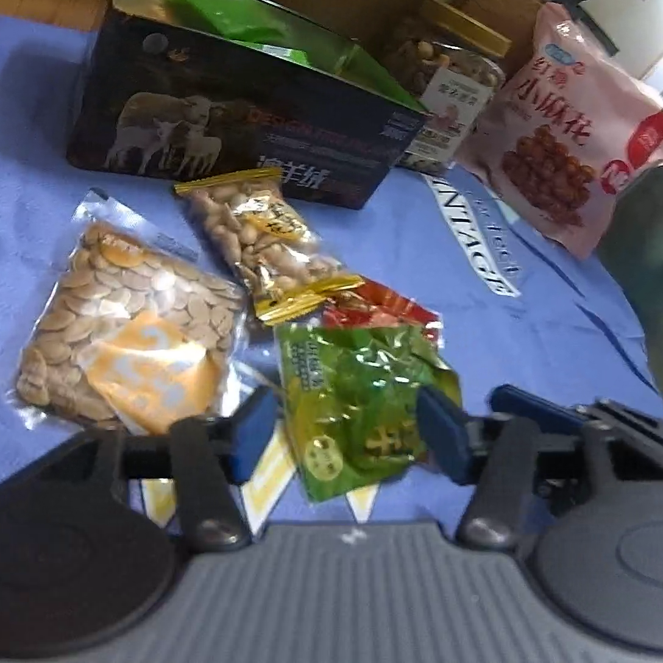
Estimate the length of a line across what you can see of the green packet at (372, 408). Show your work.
True span ~ 6.3 cm
Endpoints: (365, 328), (380, 480)
Apparent span = sqrt((380 - 365)**2 + (480 - 328)**2) = 153 px
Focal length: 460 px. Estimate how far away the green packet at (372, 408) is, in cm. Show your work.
Distance = focal length * true span / apparent span = 460 * 6.3 / 153 = 18.9 cm
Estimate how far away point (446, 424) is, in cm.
10.9
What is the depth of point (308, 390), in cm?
17.2
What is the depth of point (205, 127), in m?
0.21
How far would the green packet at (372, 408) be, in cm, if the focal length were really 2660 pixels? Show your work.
Distance = focal length * true span / apparent span = 2660 * 6.3 / 153 = 109.5 cm
